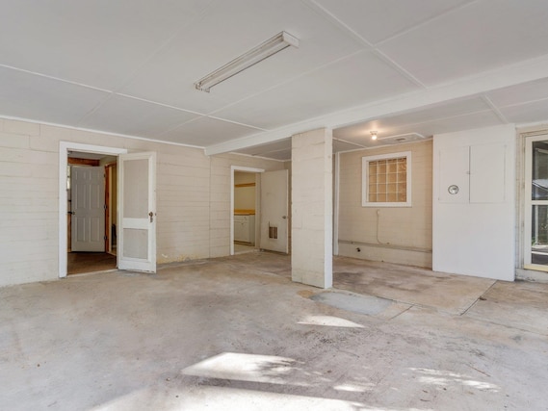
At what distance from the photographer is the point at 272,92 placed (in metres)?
3.43

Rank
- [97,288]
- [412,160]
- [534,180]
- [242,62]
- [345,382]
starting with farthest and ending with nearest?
[412,160] > [534,180] > [97,288] > [242,62] > [345,382]

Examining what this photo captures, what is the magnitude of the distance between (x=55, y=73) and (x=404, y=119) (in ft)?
14.5

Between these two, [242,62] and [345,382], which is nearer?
[345,382]

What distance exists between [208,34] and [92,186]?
6.46m

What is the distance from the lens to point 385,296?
4032 mm

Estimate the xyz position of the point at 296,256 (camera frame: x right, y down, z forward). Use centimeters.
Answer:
(34, 81, 472)

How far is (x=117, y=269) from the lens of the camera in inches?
212

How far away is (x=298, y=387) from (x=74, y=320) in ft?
8.19

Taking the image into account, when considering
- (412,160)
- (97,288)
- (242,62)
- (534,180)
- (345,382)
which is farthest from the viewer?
(412,160)

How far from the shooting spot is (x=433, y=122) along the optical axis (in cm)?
479

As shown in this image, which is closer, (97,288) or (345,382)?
(345,382)

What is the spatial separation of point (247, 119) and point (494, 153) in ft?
13.7

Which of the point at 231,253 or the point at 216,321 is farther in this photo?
the point at 231,253

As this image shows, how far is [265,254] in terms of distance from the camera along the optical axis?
737 cm

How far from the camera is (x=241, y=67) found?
278 centimetres

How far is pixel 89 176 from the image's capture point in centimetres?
724

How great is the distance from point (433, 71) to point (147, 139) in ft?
16.0

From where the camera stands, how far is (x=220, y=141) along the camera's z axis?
5.95 meters

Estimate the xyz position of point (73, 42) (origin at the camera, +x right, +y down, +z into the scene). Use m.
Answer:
(-1.62, -1.31, 2.33)

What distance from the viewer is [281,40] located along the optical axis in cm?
230

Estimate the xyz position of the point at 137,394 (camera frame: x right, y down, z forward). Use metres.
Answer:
(-0.89, 1.22, 1.88)

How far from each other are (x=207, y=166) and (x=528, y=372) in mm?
5947
